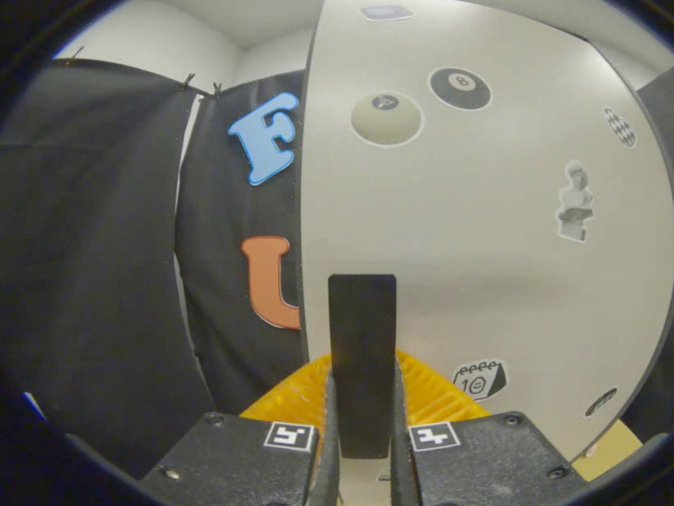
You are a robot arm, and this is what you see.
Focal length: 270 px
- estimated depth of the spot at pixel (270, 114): 0.822 metres.
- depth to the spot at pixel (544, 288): 0.138 metres.
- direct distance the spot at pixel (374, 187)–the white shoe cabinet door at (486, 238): 0.076 metres.
